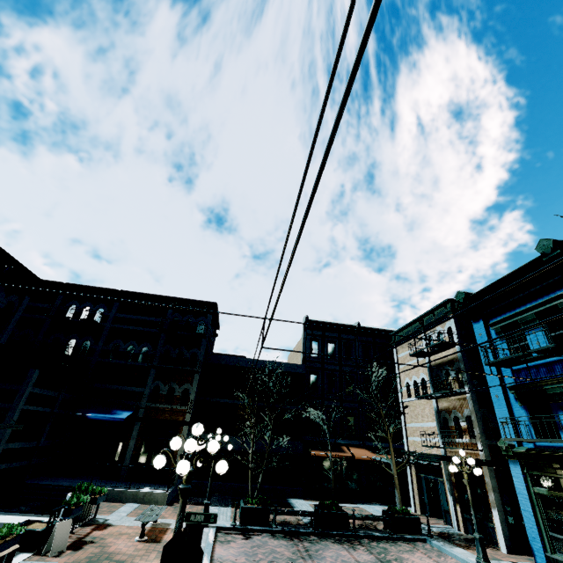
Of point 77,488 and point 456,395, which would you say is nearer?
point 77,488

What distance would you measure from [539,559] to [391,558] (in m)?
5.43

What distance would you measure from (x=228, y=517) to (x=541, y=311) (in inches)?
668

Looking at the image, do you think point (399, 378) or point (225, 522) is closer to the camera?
point (225, 522)

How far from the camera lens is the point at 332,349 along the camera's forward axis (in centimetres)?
2606

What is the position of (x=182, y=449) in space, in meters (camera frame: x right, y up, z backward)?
(-6.22, -10.58, -17.69)

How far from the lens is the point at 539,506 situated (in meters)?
11.0

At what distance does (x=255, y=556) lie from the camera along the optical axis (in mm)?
9867

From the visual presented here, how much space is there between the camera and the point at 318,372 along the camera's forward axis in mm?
24766

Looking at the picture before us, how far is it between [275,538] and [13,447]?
519 inches

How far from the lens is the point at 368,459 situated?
806 inches

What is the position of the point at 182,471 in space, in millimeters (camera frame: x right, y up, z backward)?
(-1772, -3393, -5039)

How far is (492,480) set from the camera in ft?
43.3

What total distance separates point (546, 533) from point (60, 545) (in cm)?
1686

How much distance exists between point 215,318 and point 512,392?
2051 cm

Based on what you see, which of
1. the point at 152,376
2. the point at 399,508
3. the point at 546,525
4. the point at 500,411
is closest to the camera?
the point at 546,525

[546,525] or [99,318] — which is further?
[99,318]

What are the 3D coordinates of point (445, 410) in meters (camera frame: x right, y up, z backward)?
(9.83, -7.73, -16.88)

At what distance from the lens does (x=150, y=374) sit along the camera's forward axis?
19438 mm

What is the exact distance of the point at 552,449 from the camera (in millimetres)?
10617

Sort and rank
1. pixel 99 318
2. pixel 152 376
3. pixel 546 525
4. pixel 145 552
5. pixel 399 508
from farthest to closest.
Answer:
pixel 99 318, pixel 152 376, pixel 399 508, pixel 546 525, pixel 145 552

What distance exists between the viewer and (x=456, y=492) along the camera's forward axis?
15258mm

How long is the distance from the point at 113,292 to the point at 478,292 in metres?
24.4
